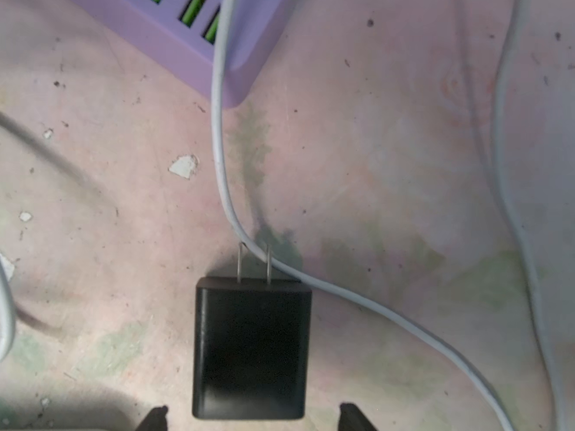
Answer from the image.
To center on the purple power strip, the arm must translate left.
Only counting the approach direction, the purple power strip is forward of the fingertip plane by 67 millimeters.
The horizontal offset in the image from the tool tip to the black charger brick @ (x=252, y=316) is 2 millimeters to the right.
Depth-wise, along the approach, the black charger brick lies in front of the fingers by 31 millimeters.
